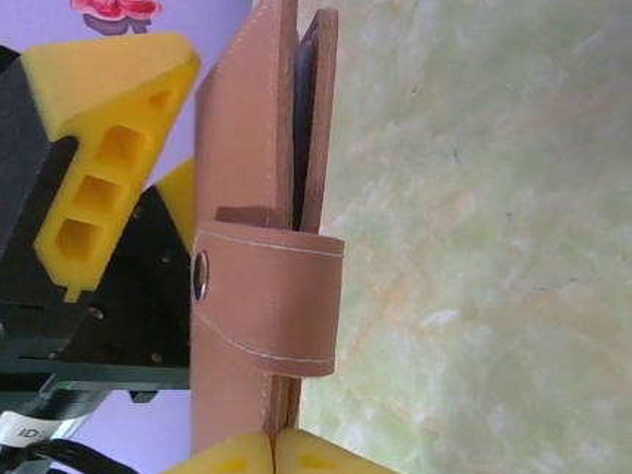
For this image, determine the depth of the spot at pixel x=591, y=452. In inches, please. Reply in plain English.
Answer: Close to 9.5 inches.
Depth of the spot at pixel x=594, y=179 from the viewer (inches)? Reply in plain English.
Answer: Looks like 10.0 inches.
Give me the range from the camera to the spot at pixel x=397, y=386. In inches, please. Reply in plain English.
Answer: Close to 13.7 inches.
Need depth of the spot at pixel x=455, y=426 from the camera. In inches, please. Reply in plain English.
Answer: It's 12.0 inches away.
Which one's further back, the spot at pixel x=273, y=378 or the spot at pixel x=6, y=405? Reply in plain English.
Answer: The farther one is the spot at pixel x=6, y=405.
